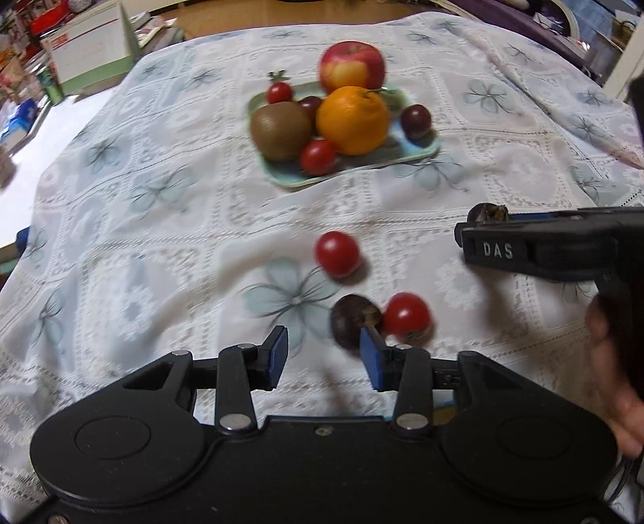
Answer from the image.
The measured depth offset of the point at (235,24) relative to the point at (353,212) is 43.3 in.
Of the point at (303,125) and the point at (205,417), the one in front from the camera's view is the point at (205,417).
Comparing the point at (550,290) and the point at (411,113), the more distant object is the point at (411,113).
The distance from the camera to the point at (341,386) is 7.8 in.
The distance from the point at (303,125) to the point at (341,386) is 8.8 in.
